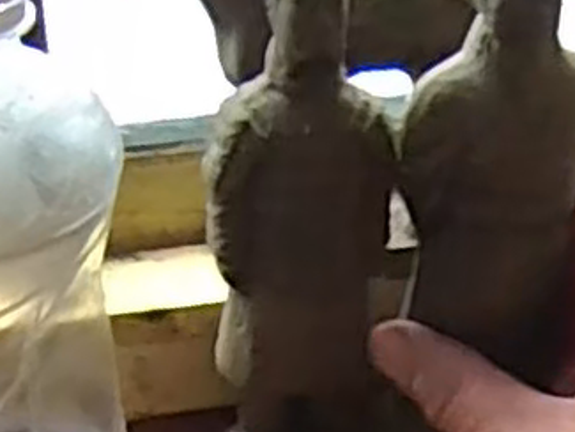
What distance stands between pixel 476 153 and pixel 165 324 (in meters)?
0.110

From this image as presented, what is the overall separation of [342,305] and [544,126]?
0.068m

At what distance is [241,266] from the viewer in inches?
11.99

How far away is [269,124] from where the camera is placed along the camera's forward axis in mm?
289

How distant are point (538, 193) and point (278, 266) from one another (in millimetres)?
65

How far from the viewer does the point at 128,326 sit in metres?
0.343

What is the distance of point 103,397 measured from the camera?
0.304 m

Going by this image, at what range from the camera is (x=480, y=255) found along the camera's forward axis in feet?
0.981

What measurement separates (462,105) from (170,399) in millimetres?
131

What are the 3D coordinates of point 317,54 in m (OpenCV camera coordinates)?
(0.007, -0.038, 0.285)

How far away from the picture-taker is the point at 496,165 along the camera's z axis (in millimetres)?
289

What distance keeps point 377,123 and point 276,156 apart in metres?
0.027

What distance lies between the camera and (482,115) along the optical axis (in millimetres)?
286

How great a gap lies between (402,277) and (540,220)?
4.5 centimetres

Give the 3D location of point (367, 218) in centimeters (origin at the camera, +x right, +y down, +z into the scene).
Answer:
(2.0, 0.1, 30.3)

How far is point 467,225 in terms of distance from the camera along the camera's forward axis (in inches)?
11.76

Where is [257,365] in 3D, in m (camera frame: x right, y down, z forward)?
(-0.008, 0.040, 0.315)

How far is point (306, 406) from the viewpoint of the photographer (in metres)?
0.326
